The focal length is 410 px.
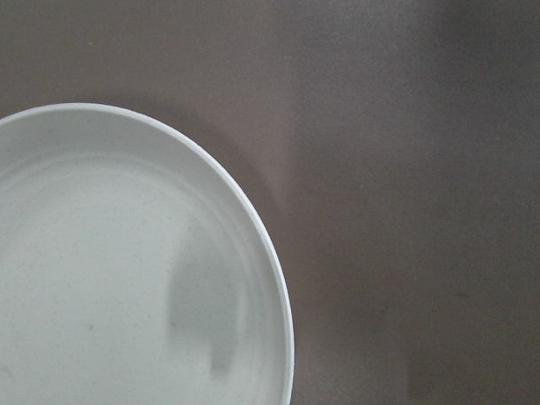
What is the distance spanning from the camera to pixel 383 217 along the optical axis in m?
0.18

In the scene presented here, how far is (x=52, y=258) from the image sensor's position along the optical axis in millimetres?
199

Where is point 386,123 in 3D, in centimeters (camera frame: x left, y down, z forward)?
(-5.2, -3.5, 18.1)

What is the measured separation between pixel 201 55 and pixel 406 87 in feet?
0.32

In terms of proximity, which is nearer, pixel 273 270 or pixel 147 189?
pixel 273 270

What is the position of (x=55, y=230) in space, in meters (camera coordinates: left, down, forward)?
(0.105, 0.014, 0.199)

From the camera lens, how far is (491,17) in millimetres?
177

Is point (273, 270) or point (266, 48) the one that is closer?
point (273, 270)

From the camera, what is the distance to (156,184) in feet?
0.62

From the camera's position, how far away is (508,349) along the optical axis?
16.7 centimetres

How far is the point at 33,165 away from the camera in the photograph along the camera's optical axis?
0.631 feet

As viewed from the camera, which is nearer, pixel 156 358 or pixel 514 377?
pixel 514 377

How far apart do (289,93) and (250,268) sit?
0.08 metres

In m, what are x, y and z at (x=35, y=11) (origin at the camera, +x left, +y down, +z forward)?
(0.126, -0.102, 0.217)

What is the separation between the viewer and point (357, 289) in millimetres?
179

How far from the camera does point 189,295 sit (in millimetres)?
187

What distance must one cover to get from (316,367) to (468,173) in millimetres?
107

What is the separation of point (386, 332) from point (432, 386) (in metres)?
0.03

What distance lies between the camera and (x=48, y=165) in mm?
193

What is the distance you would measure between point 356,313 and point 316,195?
2.17 inches

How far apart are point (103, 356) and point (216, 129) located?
120 millimetres
